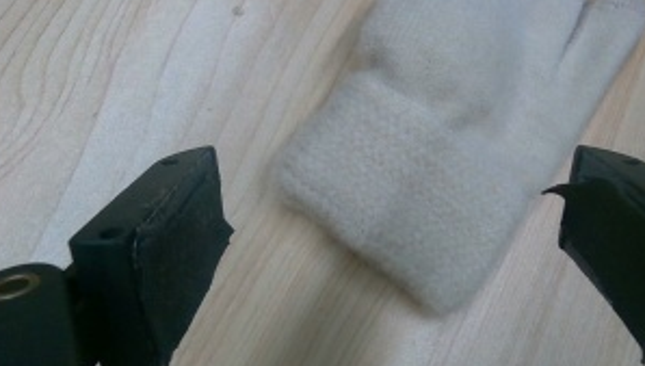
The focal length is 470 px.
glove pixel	column 466, row 120
